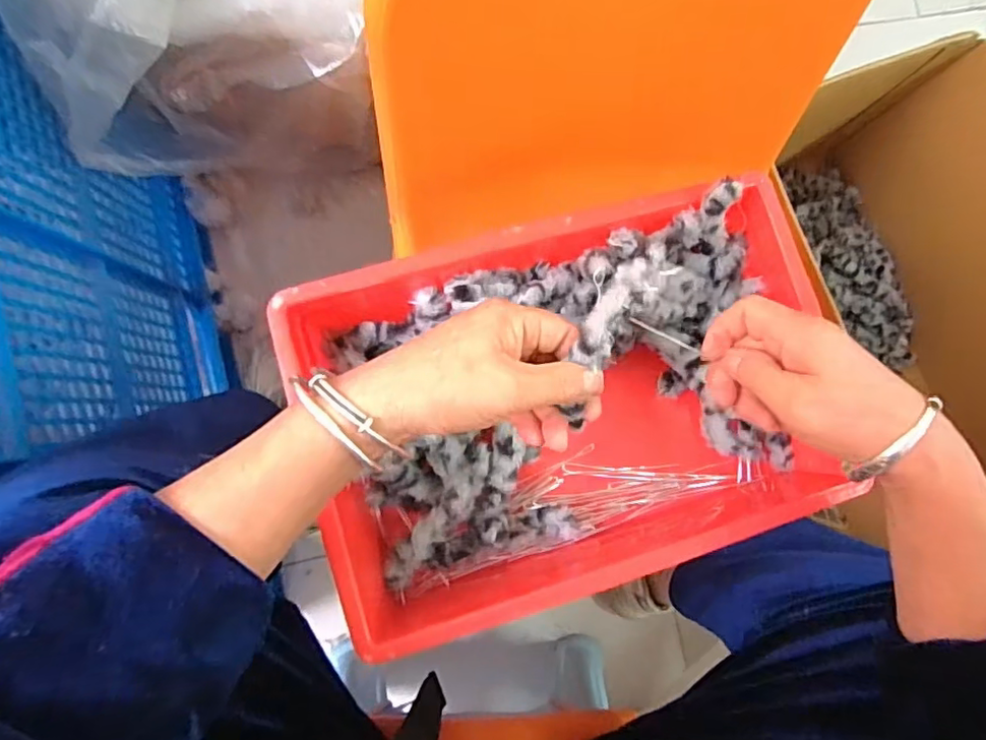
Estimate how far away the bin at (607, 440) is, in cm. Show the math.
Edges: (285, 388), (803, 255)
Actual span ≈ 39.4 cm
Apparent span = √((803 − 285)² + (388 − 255)²) = 535 px
Focal length ≈ 600 px
Distance from the camera = focal length × actual span / apparent span = 600 × 39.4 / 535 = 44.2 cm
